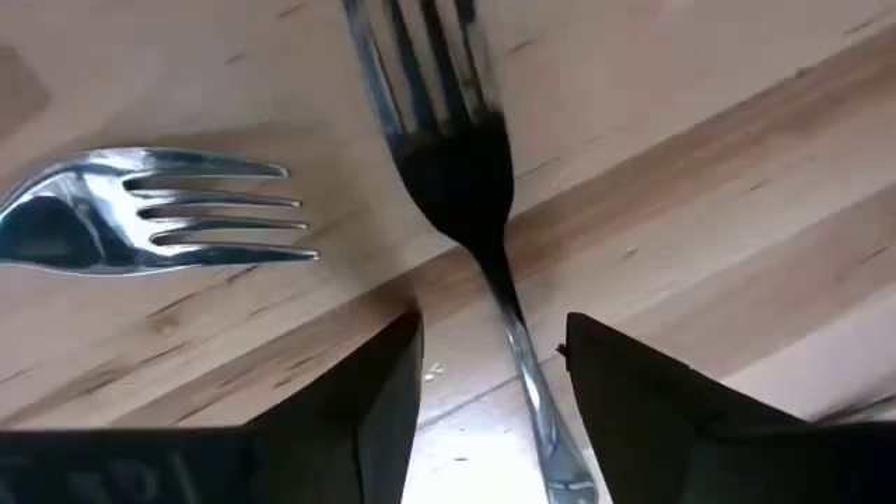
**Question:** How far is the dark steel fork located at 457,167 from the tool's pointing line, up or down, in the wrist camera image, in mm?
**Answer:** Approximately 39 mm up.

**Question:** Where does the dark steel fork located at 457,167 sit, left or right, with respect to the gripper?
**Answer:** Left, as far as I can tell.

